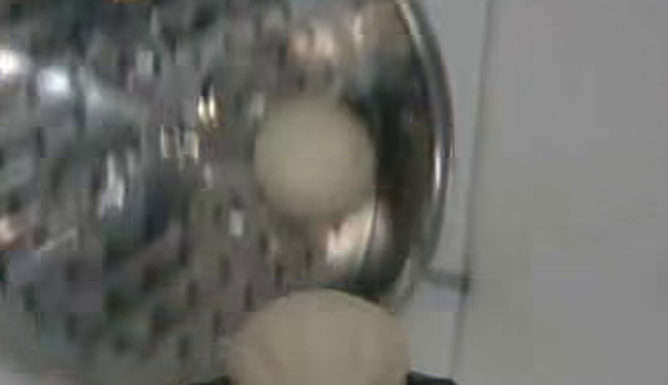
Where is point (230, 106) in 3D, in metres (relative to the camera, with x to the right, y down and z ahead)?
(-0.065, -0.052, 0.392)

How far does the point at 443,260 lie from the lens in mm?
629

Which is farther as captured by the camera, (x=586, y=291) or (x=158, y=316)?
(x=586, y=291)

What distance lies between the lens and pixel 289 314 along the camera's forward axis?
216mm

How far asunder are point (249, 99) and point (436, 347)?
328 mm

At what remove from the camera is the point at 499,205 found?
65.4 cm

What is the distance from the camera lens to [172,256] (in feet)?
1.186

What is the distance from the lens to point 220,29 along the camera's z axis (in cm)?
39.7

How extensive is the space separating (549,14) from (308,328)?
546mm

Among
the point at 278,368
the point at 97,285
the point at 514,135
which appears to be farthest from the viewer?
the point at 514,135

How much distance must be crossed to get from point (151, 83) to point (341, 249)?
0.150 m

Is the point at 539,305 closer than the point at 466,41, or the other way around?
the point at 539,305

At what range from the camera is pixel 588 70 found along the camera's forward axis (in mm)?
603

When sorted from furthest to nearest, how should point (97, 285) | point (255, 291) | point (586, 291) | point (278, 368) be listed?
1. point (586, 291)
2. point (255, 291)
3. point (97, 285)
4. point (278, 368)

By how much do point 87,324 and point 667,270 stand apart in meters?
0.417

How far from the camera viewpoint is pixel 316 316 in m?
0.215

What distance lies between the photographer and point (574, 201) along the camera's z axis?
1.903ft

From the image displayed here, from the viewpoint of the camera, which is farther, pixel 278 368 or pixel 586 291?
pixel 586 291

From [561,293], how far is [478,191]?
0.469ft

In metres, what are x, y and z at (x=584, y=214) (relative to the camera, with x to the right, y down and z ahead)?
(0.217, 0.020, 0.569)

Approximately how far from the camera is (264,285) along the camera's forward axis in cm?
38.5

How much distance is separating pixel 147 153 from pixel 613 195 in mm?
389

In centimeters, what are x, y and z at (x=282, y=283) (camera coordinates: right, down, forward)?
(-3.3, 5.7, 38.9)
